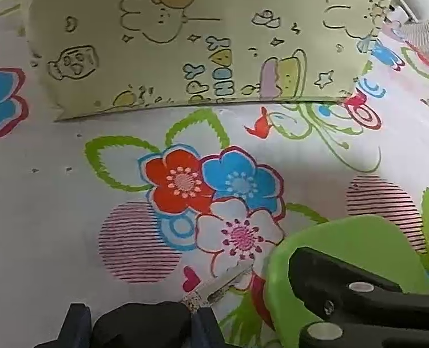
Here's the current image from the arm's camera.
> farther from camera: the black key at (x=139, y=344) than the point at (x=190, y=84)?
no
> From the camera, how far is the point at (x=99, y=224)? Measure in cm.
14.1 centimetres, roughly.
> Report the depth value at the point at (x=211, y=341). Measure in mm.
That's 90 millimetres.
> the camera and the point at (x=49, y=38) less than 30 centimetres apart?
yes
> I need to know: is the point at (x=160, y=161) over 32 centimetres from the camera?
no
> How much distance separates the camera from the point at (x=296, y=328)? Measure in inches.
Maybe 4.8 inches.
